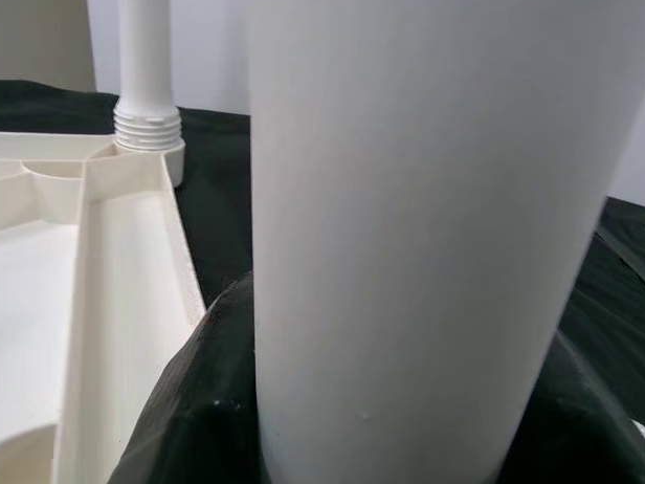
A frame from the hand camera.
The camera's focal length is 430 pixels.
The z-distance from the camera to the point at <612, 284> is 39.3 cm.
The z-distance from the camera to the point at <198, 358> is 6.1 cm.
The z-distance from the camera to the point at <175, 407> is 5.5 cm.
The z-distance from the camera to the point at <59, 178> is 33.6 cm.
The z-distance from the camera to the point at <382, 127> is 4.6 cm.
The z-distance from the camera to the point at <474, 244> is 5.1 cm.
